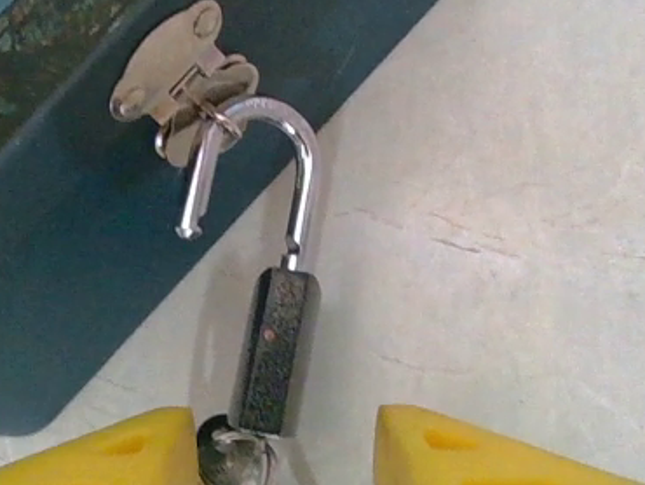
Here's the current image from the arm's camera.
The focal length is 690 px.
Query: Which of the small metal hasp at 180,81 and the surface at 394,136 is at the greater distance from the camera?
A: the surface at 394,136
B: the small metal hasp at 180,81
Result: A
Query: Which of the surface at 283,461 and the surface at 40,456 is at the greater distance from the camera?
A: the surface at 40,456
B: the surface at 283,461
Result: B
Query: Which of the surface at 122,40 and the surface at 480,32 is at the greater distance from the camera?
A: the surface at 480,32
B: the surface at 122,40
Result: A
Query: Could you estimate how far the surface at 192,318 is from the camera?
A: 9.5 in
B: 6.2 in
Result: B
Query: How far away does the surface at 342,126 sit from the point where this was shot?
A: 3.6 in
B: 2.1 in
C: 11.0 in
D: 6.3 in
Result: D
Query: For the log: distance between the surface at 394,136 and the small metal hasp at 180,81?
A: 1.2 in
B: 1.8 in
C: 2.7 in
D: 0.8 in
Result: C
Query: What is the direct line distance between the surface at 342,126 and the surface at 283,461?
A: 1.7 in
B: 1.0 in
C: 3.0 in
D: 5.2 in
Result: C
